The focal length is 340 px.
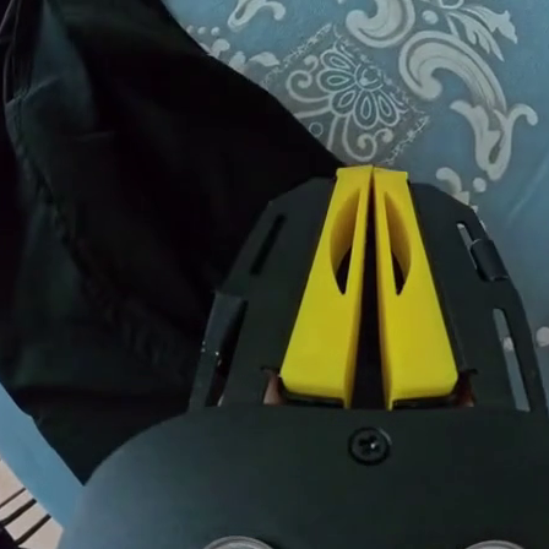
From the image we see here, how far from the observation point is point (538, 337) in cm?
31.8

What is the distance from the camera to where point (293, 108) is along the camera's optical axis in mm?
335

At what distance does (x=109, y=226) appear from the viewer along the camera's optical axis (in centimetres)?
35.6

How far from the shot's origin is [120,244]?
0.36 meters

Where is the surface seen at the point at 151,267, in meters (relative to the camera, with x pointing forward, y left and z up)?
(0.355, 0.127, 0.003)

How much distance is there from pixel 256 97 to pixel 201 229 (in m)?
0.14

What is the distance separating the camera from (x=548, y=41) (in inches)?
10.36

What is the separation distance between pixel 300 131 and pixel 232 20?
0.18m

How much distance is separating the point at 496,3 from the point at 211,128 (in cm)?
38.8

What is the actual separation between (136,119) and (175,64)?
0.237 feet

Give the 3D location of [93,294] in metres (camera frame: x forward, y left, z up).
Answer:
(0.372, 0.201, -0.031)

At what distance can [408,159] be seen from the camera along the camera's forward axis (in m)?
0.32

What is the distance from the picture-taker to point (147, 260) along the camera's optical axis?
13.95 inches

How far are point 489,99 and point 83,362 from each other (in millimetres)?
557

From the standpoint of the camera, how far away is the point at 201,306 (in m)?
0.34

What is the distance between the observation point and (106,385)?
38.3 centimetres

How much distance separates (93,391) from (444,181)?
0.46 metres

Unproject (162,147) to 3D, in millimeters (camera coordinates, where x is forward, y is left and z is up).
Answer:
(338, 121, 123)
